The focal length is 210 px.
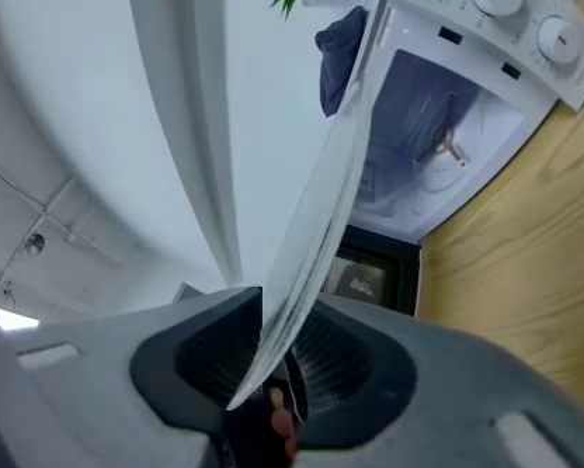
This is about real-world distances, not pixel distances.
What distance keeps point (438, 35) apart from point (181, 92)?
0.690 m

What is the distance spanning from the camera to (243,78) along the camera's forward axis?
47.9 cm

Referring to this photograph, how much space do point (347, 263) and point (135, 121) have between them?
0.757 m

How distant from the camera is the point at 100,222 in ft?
6.255

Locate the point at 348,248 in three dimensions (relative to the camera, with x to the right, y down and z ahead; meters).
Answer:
(0.105, 0.028, 0.393)

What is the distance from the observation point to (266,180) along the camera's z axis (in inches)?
33.58

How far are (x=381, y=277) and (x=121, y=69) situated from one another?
807 millimetres

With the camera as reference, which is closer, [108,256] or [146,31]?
[146,31]

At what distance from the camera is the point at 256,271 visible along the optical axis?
6.847ft

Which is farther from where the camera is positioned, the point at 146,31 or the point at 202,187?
the point at 202,187

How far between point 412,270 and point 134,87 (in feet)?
2.653

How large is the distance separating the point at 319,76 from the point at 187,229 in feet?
3.795

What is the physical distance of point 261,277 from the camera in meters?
2.202

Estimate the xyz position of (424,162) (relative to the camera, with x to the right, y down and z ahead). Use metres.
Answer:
(0.272, -0.134, 0.377)

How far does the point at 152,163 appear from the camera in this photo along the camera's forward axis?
723 millimetres

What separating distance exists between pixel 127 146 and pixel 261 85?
2.060ft

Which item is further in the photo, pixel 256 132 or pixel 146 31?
pixel 256 132

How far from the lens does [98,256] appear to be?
214.8 cm

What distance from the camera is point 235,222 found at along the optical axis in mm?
1279

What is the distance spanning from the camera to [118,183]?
1.037m

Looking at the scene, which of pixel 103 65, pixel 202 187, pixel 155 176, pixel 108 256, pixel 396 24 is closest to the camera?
pixel 396 24

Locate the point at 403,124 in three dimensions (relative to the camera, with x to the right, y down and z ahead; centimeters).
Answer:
(26.9, -24.7, 42.6)

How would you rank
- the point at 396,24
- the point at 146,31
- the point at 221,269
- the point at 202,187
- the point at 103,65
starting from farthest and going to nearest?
1. the point at 221,269
2. the point at 202,187
3. the point at 103,65
4. the point at 146,31
5. the point at 396,24
